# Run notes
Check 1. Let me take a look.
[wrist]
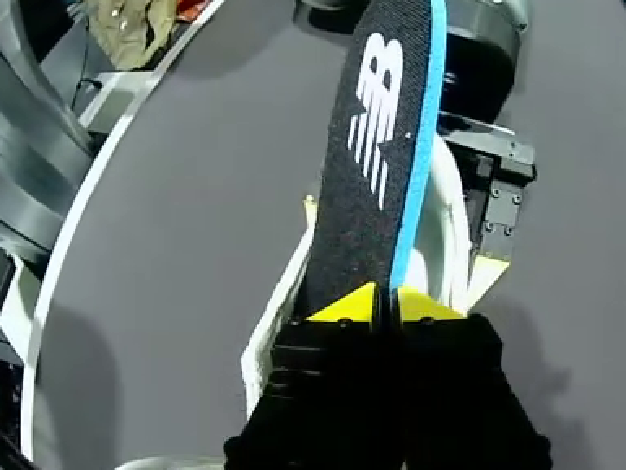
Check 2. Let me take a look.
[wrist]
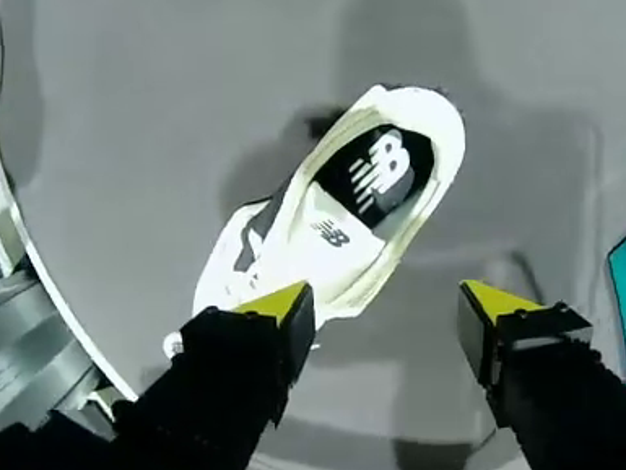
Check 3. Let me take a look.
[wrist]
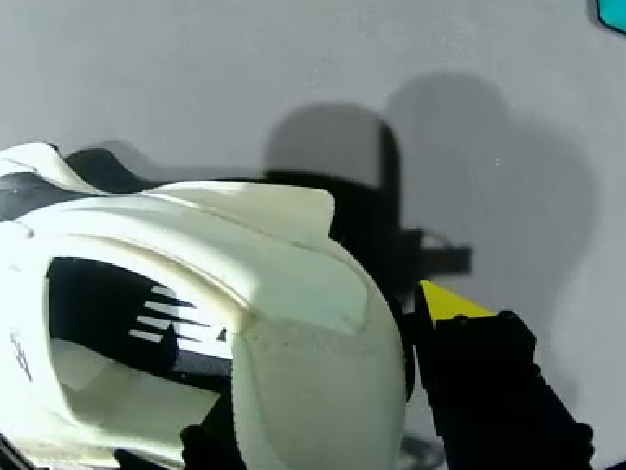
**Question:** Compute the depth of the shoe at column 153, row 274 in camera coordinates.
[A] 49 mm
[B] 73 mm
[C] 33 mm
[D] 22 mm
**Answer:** B

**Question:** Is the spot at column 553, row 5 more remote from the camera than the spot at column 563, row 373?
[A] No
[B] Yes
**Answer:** A

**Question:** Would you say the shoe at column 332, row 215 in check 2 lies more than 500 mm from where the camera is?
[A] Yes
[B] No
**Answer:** B

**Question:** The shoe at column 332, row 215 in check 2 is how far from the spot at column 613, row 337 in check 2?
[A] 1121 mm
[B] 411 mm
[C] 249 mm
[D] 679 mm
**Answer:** B

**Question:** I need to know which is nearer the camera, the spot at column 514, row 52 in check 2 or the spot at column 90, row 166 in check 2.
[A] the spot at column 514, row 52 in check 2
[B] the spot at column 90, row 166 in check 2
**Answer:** A

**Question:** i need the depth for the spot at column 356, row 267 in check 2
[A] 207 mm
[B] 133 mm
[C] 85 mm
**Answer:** A

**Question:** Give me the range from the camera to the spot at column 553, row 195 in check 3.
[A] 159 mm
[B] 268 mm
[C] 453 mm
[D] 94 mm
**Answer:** A

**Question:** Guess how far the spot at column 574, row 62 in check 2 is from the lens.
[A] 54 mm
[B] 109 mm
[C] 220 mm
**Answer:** C

